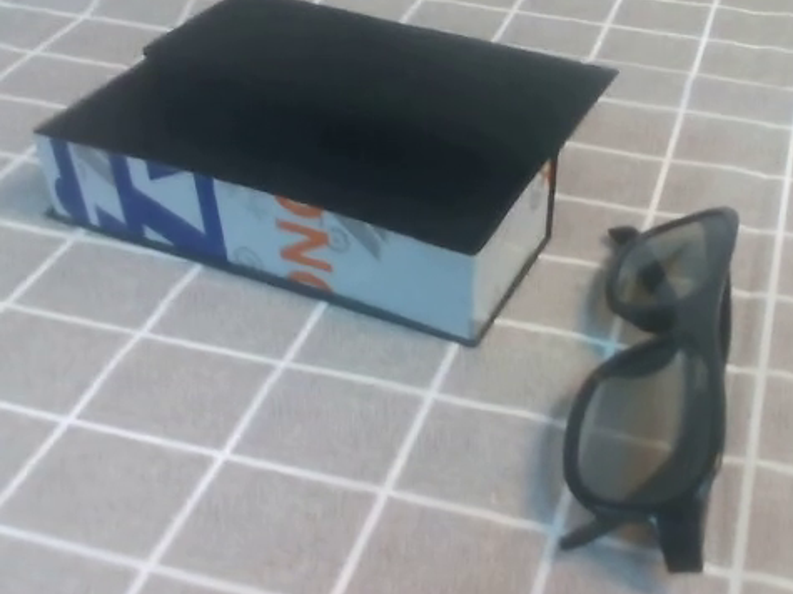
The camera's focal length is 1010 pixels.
would the case be more than 400 mm across
No.
What depth does the camera see the case at (mm)?
363
